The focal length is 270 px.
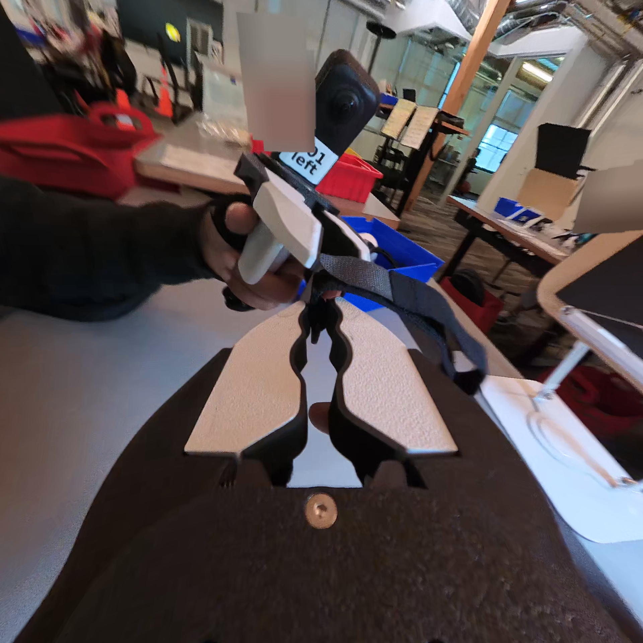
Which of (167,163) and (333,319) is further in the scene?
(167,163)

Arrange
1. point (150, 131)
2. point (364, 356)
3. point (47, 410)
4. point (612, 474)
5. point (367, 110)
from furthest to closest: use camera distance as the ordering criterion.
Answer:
point (150, 131)
point (612, 474)
point (47, 410)
point (367, 110)
point (364, 356)

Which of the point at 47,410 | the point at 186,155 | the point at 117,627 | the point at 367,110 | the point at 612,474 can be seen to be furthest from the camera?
the point at 186,155

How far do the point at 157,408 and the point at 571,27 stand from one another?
6168 mm

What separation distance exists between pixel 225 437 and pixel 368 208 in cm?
94.4

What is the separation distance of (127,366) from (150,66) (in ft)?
20.658

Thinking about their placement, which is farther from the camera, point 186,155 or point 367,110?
point 186,155

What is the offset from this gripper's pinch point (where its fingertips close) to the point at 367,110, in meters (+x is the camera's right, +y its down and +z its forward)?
(0.033, -0.142, 0.049)

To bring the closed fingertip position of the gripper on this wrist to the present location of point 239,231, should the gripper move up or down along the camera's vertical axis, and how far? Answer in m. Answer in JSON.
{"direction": "up", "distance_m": 0.044}

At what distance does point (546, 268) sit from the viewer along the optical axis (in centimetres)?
149.7

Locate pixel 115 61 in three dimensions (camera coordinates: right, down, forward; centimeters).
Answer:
(-219.6, -277.2, 287.9)

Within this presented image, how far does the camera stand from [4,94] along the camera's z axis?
2.263ft

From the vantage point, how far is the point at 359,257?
13.9cm

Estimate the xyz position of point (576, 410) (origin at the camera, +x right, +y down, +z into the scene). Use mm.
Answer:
(1234, 428, 1305)

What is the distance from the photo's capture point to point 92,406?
256 mm

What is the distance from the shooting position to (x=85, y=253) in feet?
0.896

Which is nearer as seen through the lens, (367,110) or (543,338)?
(367,110)

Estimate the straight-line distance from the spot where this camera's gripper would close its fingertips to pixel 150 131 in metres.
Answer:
1.158

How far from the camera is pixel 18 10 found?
3.675 meters

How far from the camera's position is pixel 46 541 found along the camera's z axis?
0.600ft

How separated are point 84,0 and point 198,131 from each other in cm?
312.9

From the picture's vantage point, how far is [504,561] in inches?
1.70

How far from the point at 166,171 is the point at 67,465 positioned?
26.68 inches

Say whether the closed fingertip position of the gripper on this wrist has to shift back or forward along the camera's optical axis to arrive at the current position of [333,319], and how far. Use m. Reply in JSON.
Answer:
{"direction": "back", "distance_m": 0.023}

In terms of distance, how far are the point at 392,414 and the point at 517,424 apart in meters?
0.436

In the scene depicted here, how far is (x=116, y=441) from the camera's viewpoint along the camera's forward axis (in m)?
0.239

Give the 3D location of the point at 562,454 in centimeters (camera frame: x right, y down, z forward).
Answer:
(32.5, 18.0, 36.4)
